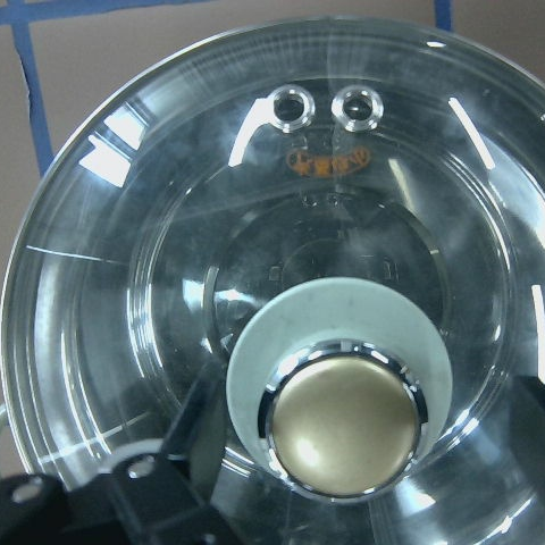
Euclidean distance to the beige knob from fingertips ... 1.0 in.
